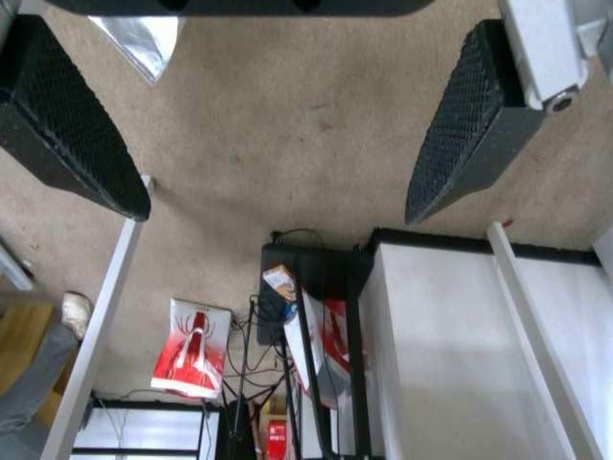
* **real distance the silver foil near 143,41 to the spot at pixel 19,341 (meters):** 1.66
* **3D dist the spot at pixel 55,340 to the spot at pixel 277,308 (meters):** 1.04
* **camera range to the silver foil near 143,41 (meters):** 0.44
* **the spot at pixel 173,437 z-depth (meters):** 2.50
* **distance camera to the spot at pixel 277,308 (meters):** 1.36
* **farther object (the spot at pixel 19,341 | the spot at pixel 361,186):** spot at pixel 19,341
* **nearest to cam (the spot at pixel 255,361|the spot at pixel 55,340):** spot at pixel 55,340
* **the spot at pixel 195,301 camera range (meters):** 1.51
